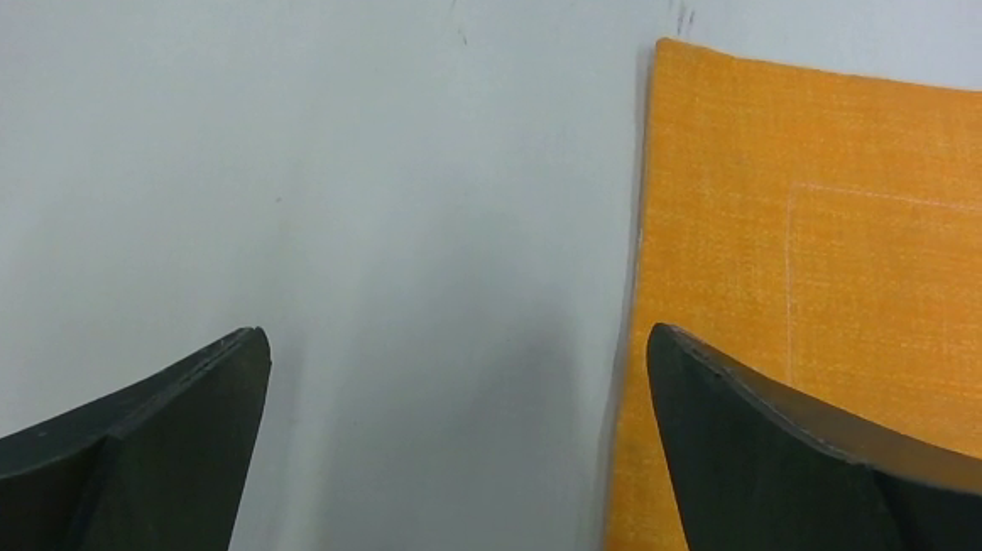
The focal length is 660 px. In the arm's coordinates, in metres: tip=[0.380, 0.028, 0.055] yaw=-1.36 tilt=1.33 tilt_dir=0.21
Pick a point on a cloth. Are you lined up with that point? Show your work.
Cloth: pixel (810, 234)
Where the gripper would land if it went straight down: (456, 390)
Gap right in the image ≈ 0.108 m
Gap up in the image ≈ 0.047 m
Image right, in the arm's axes = (cos(yaw), sin(yaw)) = (cos(-1.36), sin(-1.36)) = (0.209, -0.978)
Image up, in the arm's axes = (-sin(yaw), cos(yaw)) = (0.978, 0.209)
Move = gap right × image right + gap up × image up = 0.108 × (0.209, -0.978) + 0.047 × (0.978, 0.209) = (0.069, -0.096) m
Target = tip + move = (0.380, 0.028) + (0.069, -0.096) = (0.449, -0.068) m
Distance to move = √(0.069² + (-0.096)²) = 0.118 m
Lined up (within 0.02 m)? 0.118 ≥ 0.02, so no
